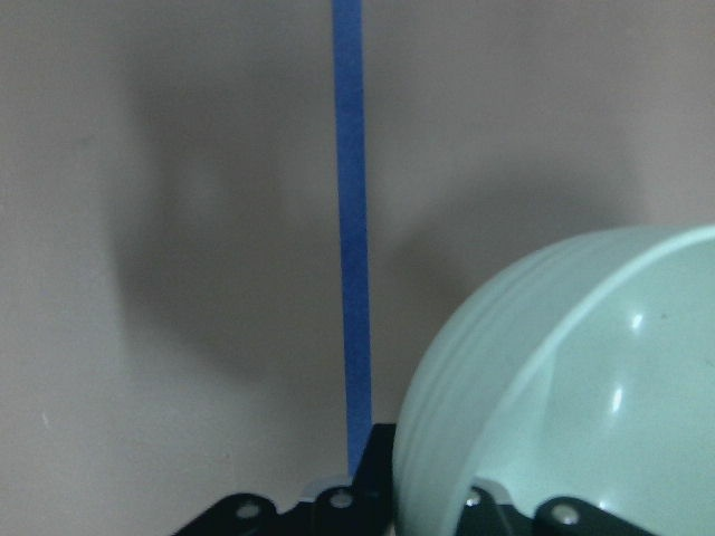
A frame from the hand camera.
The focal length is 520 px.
- Farther one, the point at [680, 132] or the point at [19, 106]?
- the point at [680, 132]
- Can you tell how far the bowl at [582, 391] is from the camera? (in cm)
- 16.1 centimetres
- Check if the point at [103, 515] is closer to camera than the point at [682, 424]. Yes or no?
- no
- Where along the depth axis is the point at [165, 276], counting from the camera? (in cm)
- 17.5 centimetres
- Could you estimate how far the point at [466, 413] is from the camera? (in cm)
- 10.3 centimetres
- From the camera, how far is the point at [521, 187]? (in cm)
- 19.6 centimetres
